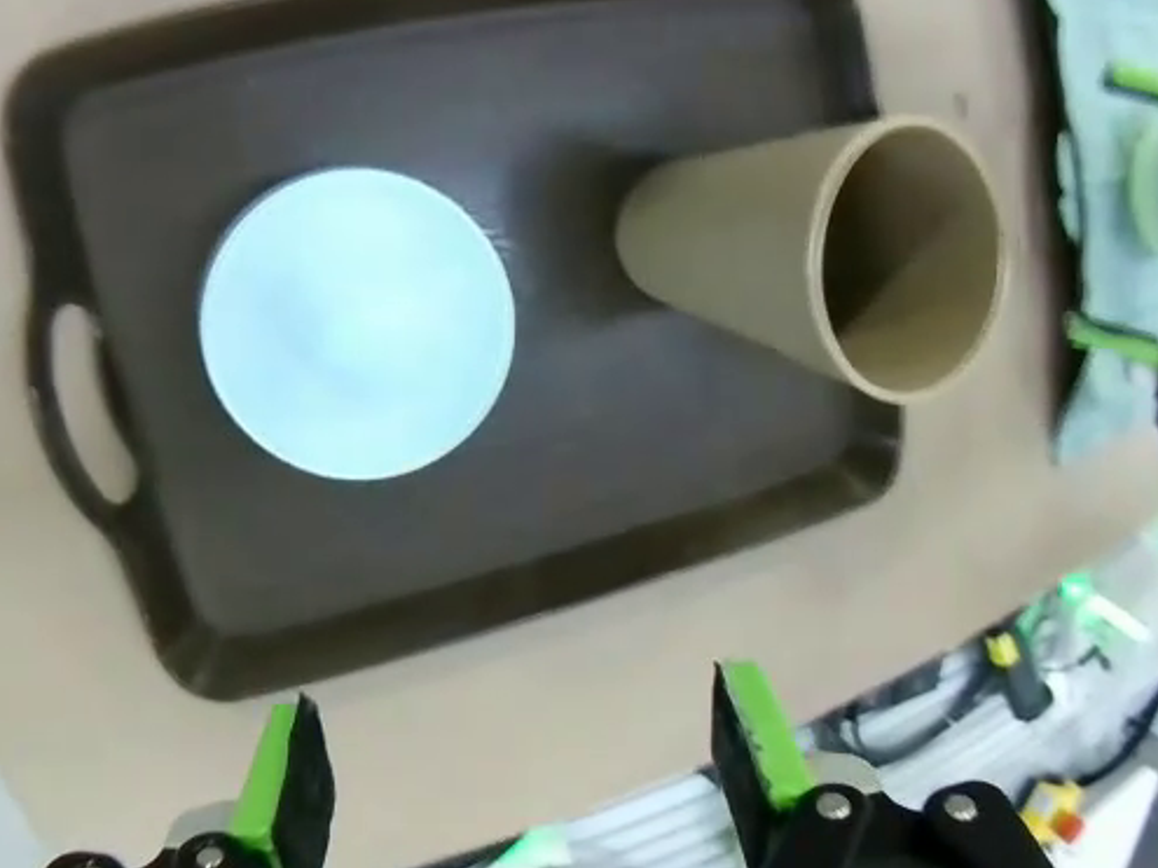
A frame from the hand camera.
Is the tan cup neither right of the centre nor in the exact middle of the photo?
no
The tan cup would fall on which page of a book spread, left or right, if the image is printed as-is?
right
A person stands in front of the camera, facing it. Which of their hands, right or left, is farther from the pale blue bowl near (354,321)?
left
Of the right or left border of the picture, which does the pale blue bowl near (354,321) sit nearer to?
left
